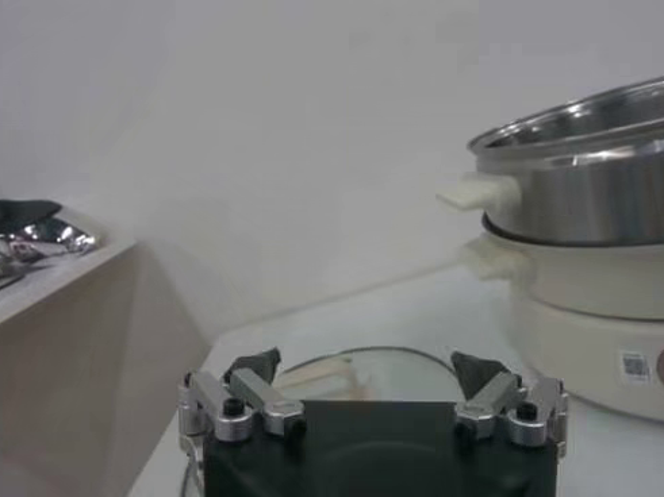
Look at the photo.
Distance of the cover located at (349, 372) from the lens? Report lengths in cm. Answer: 40.6
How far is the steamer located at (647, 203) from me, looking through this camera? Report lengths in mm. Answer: 250
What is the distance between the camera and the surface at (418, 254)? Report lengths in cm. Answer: 73.7
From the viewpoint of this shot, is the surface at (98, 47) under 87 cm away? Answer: yes
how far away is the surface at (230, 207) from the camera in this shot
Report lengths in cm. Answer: 72.5
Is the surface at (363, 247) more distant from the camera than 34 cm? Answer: yes
